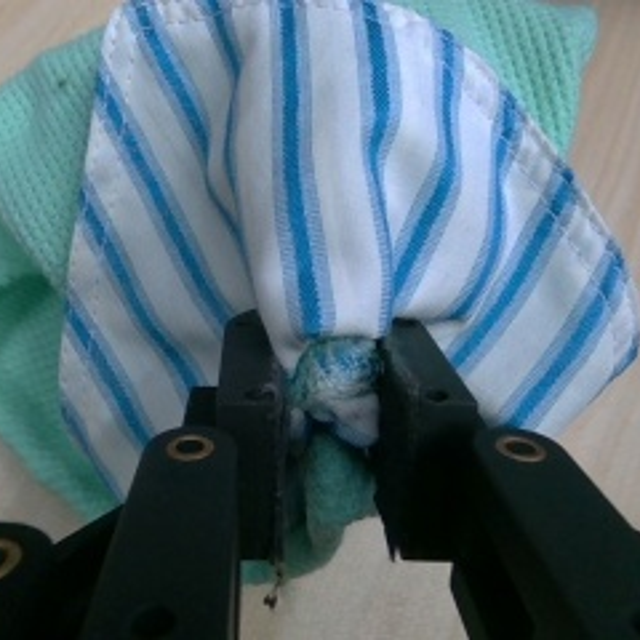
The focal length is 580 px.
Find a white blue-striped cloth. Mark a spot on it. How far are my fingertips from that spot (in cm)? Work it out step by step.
Where the fingertips would meet: pixel (318, 358), depth ≈ 11.4 cm
White blue-striped cloth: pixel (329, 185), depth ≈ 9.1 cm
Ahead = object depth - fingertip depth = 9.1 - 11.4 = -2.3 cm
Right of the fingertips ≈ 0.0 cm
Down from the fingertips ≈ -2.9 cm
Distance = sqrt(ahead^2 + right^2 + down^2) = sqrt((-2.3)^2 + 0.0^2 + (-2.9)^2) = 3.7 cm
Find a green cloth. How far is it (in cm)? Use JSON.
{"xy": [12, 140], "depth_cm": 12.5}
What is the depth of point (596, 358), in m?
0.10
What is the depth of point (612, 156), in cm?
20.5
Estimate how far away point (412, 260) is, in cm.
9.6
